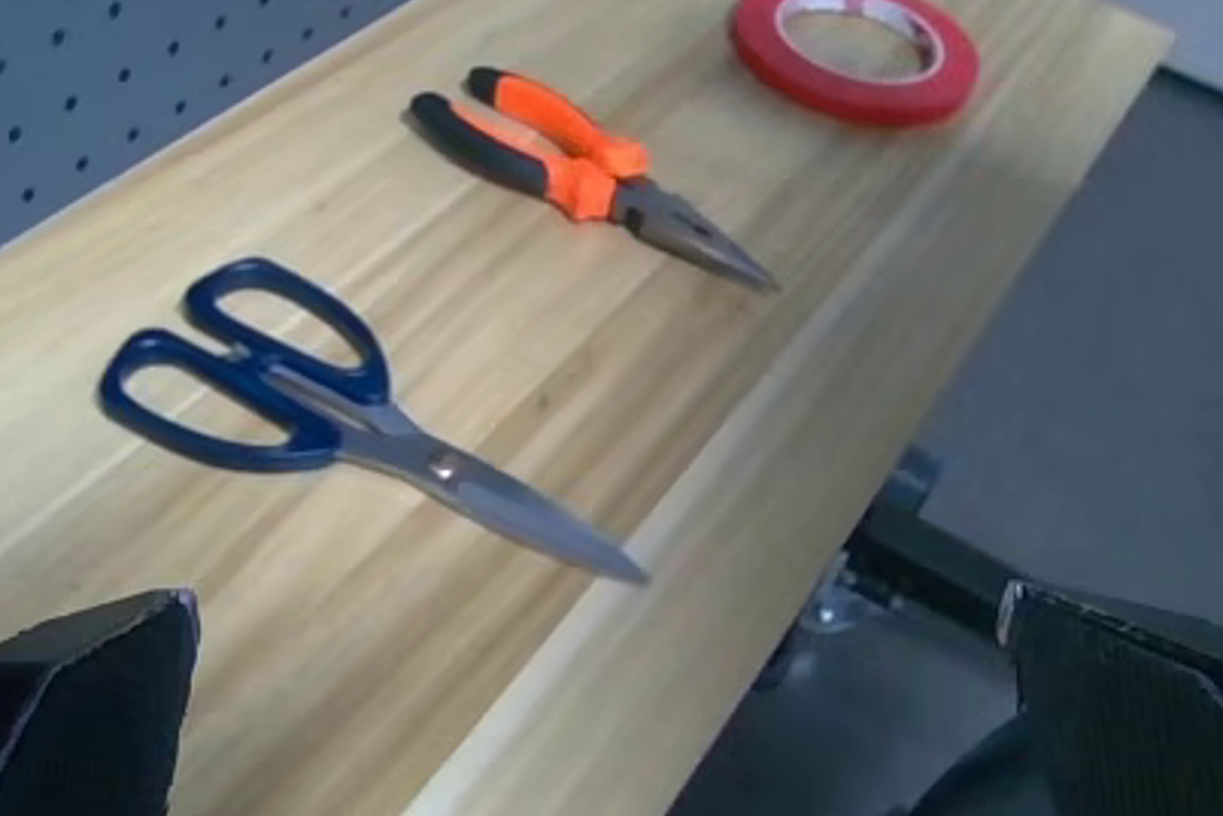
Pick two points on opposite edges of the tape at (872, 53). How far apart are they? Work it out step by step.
True span ≈ 11.1 cm
Endpoints: (734, 8), (973, 87)
Apparent span = √((973 - 734)² + (87 - 8)²) = 252 px
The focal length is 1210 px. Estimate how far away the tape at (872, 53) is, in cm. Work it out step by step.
Distance from the camera = focal length · true span / apparent span = 1210 · 11.1 / 252 = 53.3 cm
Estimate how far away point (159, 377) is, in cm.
38.0
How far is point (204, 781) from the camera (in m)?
0.299
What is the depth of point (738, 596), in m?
0.351
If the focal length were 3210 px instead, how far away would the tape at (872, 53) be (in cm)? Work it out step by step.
Distance from the camera = focal length · true span / apparent span = 3210 · 11.1 / 252 = 141.4 cm
